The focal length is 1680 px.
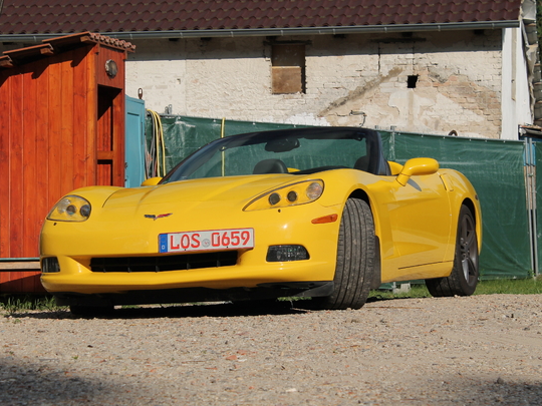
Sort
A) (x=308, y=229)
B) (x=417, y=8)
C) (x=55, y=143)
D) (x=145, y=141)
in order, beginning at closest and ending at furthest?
(x=308, y=229), (x=55, y=143), (x=145, y=141), (x=417, y=8)

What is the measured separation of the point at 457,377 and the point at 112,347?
2.05 meters

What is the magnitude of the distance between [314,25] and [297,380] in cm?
3021

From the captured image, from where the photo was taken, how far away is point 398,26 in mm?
35704

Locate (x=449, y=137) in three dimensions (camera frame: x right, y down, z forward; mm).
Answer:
(2190, -802, 20723)

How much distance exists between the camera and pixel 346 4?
37.4 meters

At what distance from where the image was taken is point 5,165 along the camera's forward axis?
1603 centimetres

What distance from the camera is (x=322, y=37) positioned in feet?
124

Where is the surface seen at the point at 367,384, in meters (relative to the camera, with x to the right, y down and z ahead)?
(0.38, 0.71, 6.55)

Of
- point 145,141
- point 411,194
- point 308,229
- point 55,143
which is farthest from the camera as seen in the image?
point 145,141

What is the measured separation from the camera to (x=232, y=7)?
126 feet

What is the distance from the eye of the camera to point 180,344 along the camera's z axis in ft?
27.1

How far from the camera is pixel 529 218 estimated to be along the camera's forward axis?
2207cm

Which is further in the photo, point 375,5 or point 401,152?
point 375,5

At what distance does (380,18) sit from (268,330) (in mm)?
27721

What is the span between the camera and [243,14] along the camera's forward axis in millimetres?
37964

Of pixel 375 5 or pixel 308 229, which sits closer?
pixel 308 229

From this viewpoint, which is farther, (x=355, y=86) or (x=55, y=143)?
(x=355, y=86)

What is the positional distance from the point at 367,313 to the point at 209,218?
1221mm

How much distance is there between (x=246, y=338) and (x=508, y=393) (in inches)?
96.2

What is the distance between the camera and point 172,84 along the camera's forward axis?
39.1 m

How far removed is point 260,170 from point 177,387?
5.79 m

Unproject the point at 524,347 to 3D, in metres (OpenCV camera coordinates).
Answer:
(1.26, 0.72, 8.36)
